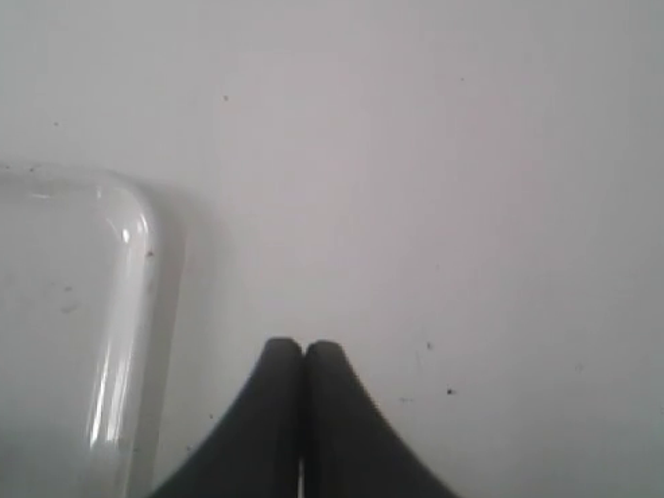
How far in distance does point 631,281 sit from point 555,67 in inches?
4.22

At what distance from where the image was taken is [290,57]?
0.305 metres

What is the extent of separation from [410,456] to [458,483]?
0.184 meters

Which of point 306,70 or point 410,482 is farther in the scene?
point 306,70

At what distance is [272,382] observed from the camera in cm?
9.9

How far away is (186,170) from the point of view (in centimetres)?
28.1

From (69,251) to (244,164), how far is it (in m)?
0.080

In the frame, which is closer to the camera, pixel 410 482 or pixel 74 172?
pixel 410 482

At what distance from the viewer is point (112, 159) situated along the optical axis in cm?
27.8

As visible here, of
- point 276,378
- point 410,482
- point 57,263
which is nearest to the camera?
point 410,482

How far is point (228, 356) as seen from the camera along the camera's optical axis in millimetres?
258

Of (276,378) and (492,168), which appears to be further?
(492,168)

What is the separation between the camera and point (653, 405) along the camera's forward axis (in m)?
0.273

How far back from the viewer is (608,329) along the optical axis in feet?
0.923

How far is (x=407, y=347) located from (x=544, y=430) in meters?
0.060

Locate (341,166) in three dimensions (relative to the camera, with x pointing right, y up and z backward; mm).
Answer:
(4, 36, -290)

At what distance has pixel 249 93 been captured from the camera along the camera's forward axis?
0.296 meters

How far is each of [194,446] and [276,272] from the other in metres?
0.073

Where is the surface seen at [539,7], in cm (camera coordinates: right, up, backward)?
(10.3, 12.1, -33.3)

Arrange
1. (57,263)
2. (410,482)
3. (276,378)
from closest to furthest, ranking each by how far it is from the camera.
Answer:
(410,482)
(276,378)
(57,263)

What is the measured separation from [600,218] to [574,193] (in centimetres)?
1.5

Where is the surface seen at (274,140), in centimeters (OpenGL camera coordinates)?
(-2.6, 4.8, -29.0)

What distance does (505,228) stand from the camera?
0.291 meters
